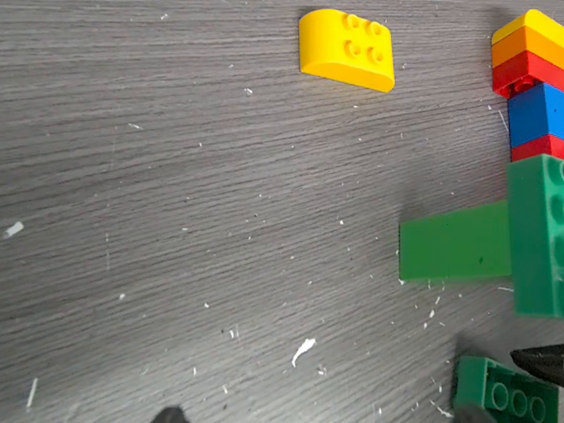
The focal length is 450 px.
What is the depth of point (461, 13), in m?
0.34
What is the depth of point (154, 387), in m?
0.18
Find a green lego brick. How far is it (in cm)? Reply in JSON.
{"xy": [521, 400], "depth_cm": 25.4}
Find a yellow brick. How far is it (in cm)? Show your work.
Position in the image: (347, 55)
Opposite edges: (299, 36), (392, 59)
Size in the image = sqrt((392 - 299)**2 + (59 - 36)**2) = 96 px
Real size ~ 5.6 cm
Distance from the camera = focal length * real size / size in the image = 450 * 5.6 / 96 = 26.2 cm
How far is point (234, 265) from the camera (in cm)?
21.1
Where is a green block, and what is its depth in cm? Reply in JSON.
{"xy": [454, 244], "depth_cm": 22.7}
